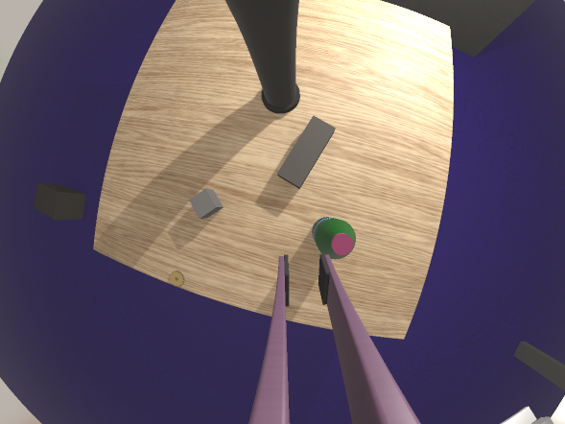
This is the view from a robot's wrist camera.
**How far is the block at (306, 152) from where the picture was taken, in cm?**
Around 50.2cm.

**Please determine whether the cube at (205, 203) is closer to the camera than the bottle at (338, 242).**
no

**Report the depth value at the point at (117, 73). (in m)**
Approximately 1.392m.

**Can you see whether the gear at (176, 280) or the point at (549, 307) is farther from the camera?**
The point at (549, 307) is deeper.

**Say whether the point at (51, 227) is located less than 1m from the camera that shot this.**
no

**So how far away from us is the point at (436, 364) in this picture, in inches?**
It's 49.2in away.

